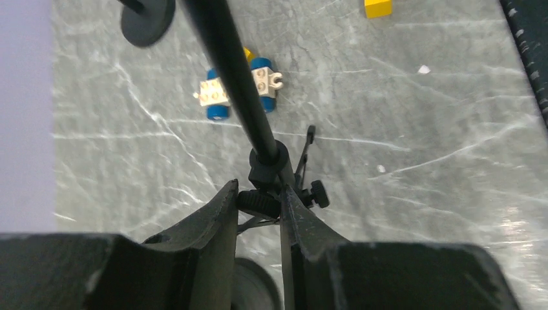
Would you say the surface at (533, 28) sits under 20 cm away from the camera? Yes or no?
no
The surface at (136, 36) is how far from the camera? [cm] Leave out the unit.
44.6
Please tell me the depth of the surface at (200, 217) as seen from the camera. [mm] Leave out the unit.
95
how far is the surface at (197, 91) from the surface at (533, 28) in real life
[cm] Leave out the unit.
36.9
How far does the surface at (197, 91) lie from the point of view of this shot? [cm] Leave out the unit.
39.5
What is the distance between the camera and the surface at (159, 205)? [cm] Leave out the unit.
40.5
